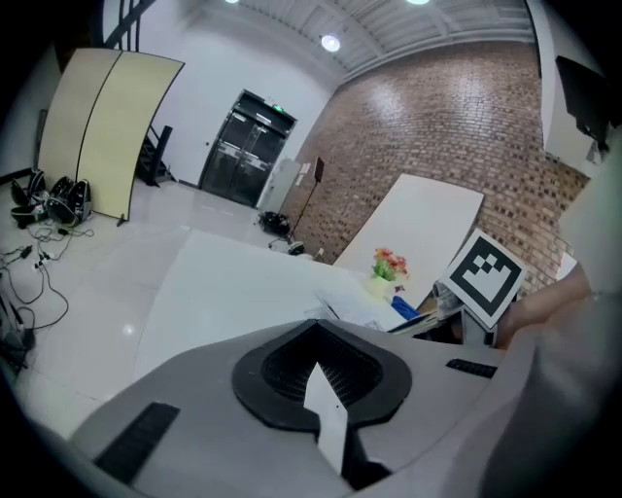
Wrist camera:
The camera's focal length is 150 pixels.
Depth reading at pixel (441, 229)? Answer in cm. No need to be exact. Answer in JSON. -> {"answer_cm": 95}
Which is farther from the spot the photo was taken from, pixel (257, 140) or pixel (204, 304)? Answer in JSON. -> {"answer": "pixel (257, 140)"}
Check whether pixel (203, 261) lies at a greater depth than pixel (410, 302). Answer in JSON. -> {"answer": false}
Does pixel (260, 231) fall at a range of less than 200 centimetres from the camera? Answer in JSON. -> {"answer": false}
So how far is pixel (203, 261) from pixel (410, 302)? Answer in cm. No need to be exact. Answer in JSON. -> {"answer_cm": 119}
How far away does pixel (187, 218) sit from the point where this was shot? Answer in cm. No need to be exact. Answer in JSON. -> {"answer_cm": 190}
